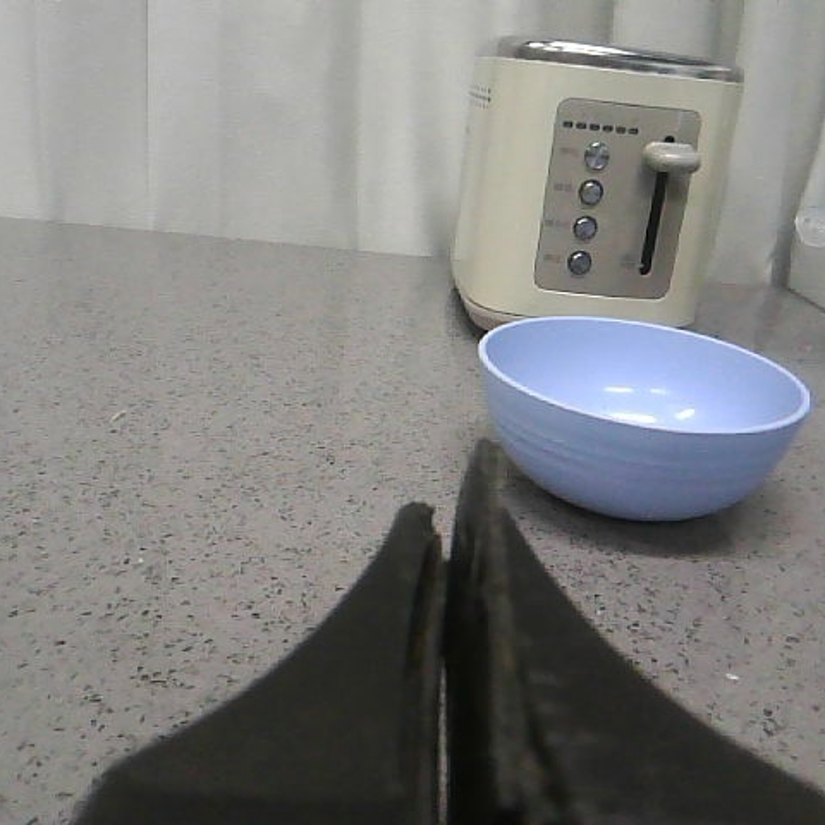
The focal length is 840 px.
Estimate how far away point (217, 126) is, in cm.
72.7
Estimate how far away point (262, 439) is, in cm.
37.8
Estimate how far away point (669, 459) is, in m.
0.30
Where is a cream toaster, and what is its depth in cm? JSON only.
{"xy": [595, 145], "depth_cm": 47.7}
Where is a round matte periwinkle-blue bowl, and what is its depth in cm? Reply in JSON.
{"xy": [691, 442], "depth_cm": 29.2}
